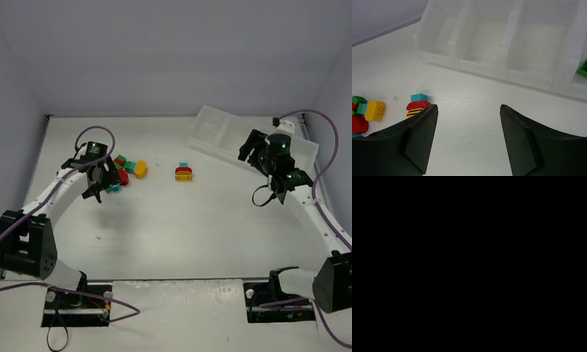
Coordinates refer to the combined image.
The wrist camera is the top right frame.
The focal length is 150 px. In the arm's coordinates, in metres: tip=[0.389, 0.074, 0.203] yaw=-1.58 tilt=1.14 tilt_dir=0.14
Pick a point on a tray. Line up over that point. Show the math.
Tray: pixel (499, 71)
Going straight down, the gripper lands at: (497, 117)
Gap right in the picture: about 0.015 m
Gap up in the picture: about 0.096 m
Picture right, in the arm's axes = (cos(yaw), sin(yaw)) = (cos(-1.58), sin(-1.58)) = (-0.009, -1.000)
Picture up, in the arm's axes = (-sin(yaw), cos(yaw)) = (1.000, -0.009)
Move = gap right * picture right + gap up * picture up = 0.015 * (-0.009, -1.000) + 0.096 * (1.000, -0.009) = (0.096, -0.016) m
Target = tip + move = (0.389, 0.074) + (0.096, -0.016) = (0.485, 0.058) m
Distance to move = sqrt(0.096^2 + (-0.016)^2) = 0.097 m
Lined up already (within 0.02 m)? 0.097 >= 0.02, so no
